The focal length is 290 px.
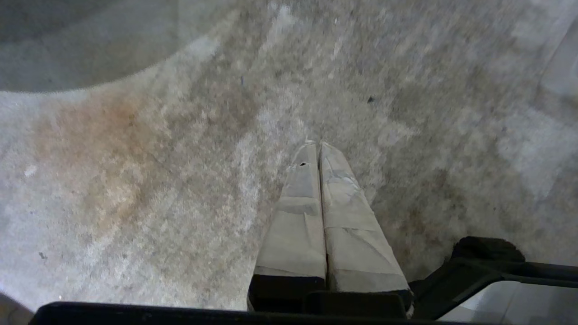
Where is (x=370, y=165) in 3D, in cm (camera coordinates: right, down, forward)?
(15.8, -0.3, 56.1)

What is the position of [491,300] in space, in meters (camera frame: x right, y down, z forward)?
(0.223, 0.146, 0.317)

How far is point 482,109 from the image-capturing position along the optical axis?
55.5 centimetres

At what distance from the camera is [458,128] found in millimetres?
556

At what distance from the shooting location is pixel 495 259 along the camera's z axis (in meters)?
0.444

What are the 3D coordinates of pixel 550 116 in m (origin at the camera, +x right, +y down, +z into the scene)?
(0.503, -0.098, 0.553)

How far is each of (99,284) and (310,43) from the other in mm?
627

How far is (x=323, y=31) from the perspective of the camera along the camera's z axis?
1.831 ft

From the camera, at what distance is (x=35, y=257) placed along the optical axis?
57.6cm

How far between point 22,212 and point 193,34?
484mm

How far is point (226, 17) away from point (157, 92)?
197 mm

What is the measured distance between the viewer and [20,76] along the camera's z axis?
57.1cm

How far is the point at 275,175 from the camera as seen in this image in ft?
1.850

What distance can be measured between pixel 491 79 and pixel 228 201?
21.92 inches

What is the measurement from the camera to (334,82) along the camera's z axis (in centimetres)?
55.9

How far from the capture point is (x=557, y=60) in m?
0.550

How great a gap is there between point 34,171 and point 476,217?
86.7cm
